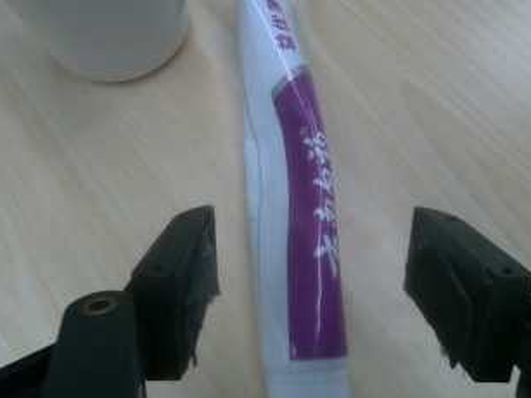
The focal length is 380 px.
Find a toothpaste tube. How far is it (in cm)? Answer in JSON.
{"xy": [293, 218], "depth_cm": 13.3}
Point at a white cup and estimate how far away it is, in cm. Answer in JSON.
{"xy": [111, 38], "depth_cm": 15.6}
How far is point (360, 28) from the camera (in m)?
0.195
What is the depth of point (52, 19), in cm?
14.3
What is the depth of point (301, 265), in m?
0.126
